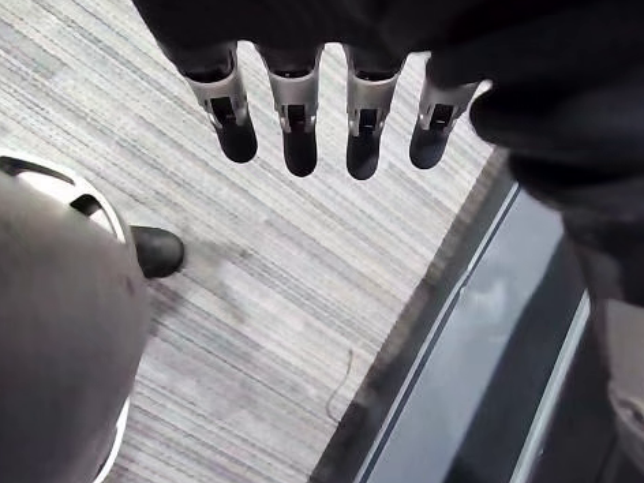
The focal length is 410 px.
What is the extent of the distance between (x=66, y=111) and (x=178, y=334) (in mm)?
321

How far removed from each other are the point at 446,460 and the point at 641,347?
0.493 metres

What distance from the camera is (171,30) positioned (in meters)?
0.085

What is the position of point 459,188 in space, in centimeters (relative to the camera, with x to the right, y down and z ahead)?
(23.4, -8.9, 69.8)

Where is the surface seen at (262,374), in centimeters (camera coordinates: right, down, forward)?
(-8.3, 18.9, 58.4)

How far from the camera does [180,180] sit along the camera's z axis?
0.589 meters

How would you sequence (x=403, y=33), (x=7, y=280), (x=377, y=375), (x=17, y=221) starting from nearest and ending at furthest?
1. (x=403, y=33)
2. (x=7, y=280)
3. (x=17, y=221)
4. (x=377, y=375)

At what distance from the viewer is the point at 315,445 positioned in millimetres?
586

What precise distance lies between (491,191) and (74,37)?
2.107 feet

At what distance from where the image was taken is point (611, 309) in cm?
6.9

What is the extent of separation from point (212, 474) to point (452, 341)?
36.7cm

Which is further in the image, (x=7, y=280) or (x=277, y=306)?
(x=277, y=306)

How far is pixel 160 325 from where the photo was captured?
1.844 ft

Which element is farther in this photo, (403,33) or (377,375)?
(377,375)

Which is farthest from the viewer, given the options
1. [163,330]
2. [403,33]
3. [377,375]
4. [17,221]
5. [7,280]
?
[377,375]

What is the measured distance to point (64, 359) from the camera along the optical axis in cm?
15.6

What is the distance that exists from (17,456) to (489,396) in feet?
1.678

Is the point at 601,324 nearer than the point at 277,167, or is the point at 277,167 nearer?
the point at 601,324

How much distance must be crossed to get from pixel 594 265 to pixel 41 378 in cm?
16.3

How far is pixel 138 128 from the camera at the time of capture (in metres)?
0.584

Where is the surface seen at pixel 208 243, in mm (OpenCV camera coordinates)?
(-157, 4, 588)

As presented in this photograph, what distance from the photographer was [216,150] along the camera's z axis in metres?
0.606

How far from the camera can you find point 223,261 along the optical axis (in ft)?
1.937
